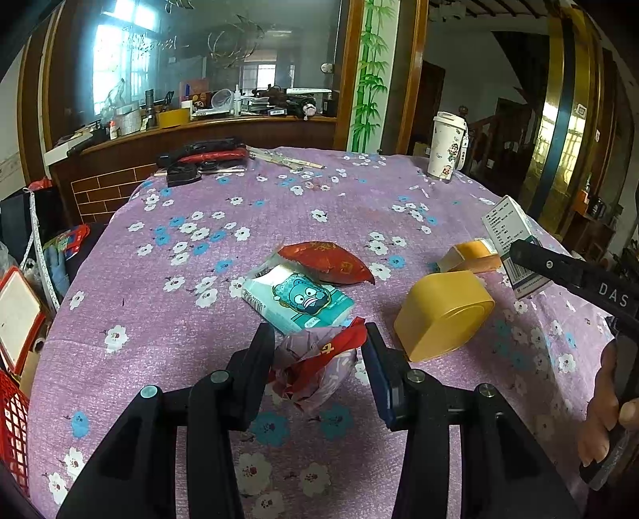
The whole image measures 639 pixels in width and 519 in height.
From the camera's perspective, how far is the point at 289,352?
0.099 m

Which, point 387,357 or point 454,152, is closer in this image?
point 387,357

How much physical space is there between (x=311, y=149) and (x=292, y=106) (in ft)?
0.606

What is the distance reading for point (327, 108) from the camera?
70.8 centimetres

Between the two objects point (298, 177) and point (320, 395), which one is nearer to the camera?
point (320, 395)

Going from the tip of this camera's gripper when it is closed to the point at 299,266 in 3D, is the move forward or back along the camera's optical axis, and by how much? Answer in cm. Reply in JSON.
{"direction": "forward", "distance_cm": 8.2}

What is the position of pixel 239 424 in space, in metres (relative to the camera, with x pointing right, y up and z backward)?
(-0.025, -0.050, -0.063)

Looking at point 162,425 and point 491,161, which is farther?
point 491,161

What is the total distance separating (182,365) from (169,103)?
0.868 meters

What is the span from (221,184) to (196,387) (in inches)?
15.18

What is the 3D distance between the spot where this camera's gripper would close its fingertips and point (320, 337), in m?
0.029

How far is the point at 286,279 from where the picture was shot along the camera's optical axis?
193 mm

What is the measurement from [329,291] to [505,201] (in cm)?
16.4

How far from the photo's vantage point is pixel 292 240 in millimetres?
269

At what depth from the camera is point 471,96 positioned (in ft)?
10.337

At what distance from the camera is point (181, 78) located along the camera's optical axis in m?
0.581

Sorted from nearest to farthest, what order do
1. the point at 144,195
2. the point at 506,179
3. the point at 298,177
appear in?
the point at 144,195 → the point at 298,177 → the point at 506,179

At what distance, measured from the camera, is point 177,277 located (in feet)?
0.678

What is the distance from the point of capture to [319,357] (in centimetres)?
9.2

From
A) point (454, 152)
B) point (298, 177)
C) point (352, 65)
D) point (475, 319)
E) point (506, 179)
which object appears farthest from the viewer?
point (506, 179)

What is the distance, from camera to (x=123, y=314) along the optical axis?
16.1 cm

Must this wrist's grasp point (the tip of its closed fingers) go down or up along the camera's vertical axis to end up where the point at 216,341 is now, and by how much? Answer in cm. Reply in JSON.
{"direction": "down", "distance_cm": 2.0}

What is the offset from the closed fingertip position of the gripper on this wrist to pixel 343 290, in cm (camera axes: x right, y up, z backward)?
(2.3, 1.3, -8.7)

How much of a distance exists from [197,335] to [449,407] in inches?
6.57

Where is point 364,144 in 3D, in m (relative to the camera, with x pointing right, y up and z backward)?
(0.194, 0.510, -0.932)

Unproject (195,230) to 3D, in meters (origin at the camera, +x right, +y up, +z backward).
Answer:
(-0.148, 0.043, -0.271)

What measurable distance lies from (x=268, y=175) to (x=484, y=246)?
37.4 cm
